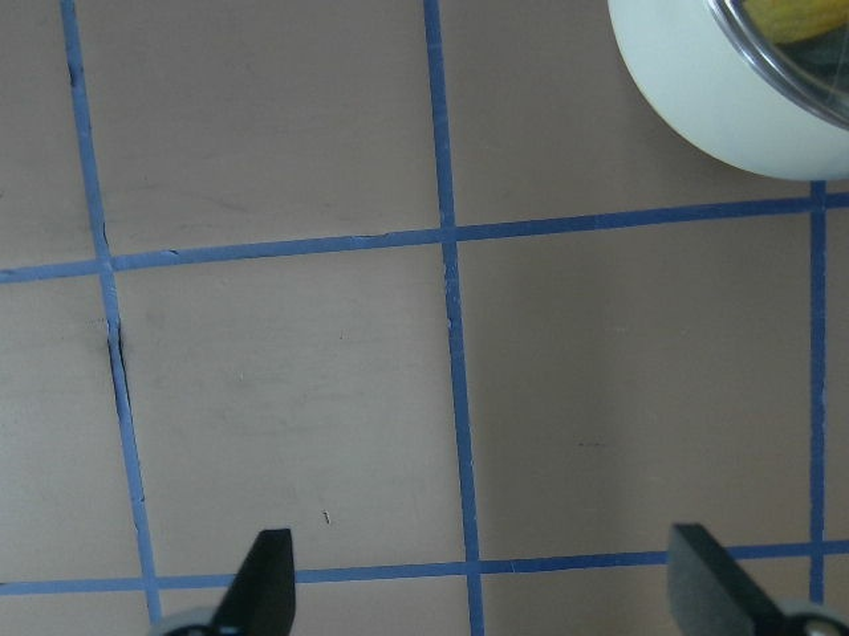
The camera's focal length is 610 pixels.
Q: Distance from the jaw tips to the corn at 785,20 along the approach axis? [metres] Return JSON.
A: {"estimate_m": 0.182}
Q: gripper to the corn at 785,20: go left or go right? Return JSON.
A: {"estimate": "right"}
